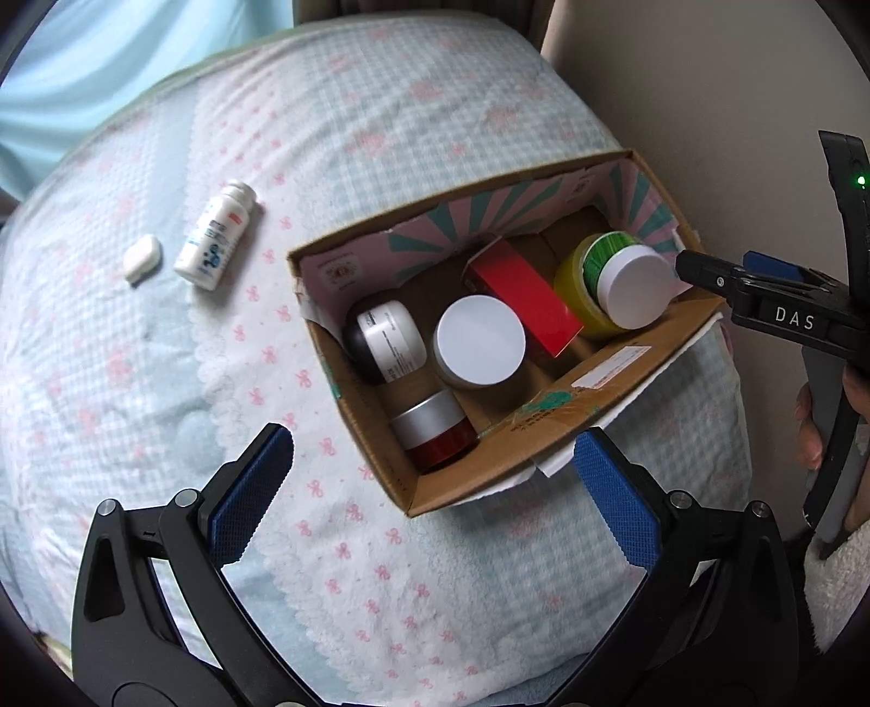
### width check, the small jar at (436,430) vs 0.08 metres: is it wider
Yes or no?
no

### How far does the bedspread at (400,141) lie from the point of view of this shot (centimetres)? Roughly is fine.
about 33 centimetres

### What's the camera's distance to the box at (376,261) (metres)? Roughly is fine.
about 0.24 metres

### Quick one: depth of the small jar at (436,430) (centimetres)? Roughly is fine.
about 22 centimetres

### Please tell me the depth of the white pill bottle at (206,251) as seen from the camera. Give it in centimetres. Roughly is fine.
about 24 centimetres

